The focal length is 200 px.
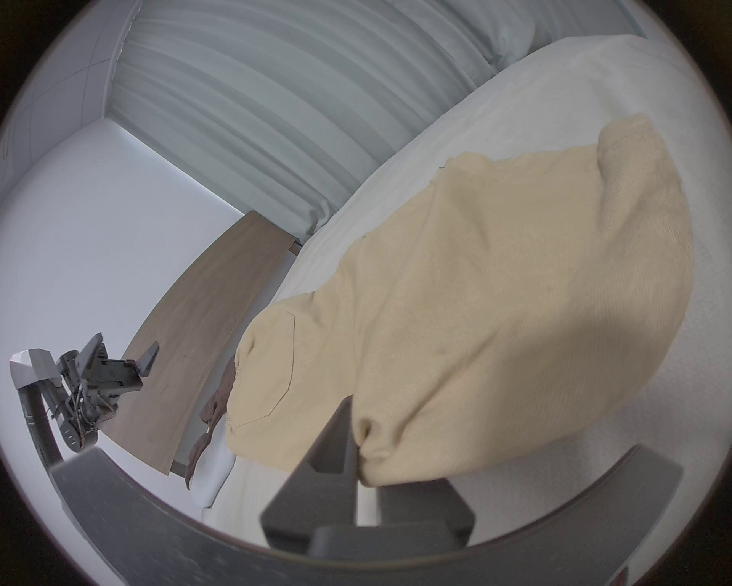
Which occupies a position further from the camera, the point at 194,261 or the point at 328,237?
the point at 194,261

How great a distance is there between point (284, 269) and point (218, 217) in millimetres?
596

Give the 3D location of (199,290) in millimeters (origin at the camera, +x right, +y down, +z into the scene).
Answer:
(-835, -15, 821)

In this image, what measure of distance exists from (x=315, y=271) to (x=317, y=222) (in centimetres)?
86.6

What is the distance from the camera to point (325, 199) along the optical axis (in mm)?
1137

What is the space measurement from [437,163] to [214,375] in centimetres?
108.0

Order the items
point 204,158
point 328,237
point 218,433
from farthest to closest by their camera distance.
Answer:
point 204,158 → point 328,237 → point 218,433

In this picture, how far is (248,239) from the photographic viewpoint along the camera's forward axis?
111.1 cm

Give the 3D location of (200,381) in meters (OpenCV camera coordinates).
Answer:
(-0.714, 0.379, 0.658)

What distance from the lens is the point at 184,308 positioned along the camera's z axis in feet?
2.43

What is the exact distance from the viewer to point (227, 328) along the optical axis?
83.9cm

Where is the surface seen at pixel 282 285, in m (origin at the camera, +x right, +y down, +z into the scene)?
(-0.403, -0.039, 0.924)

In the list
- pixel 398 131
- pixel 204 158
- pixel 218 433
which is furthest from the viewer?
pixel 204 158

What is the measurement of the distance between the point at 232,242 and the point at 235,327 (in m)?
0.53

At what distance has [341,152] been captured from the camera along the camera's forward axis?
894 millimetres

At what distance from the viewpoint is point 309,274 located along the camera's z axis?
21.45 inches

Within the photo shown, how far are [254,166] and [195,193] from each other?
0.51 m

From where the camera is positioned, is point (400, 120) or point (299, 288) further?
point (400, 120)

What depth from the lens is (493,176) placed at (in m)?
0.12

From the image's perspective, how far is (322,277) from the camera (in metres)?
0.40

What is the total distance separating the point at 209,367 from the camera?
0.71 meters

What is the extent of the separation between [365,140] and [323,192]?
39.1 cm

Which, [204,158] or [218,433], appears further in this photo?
[204,158]
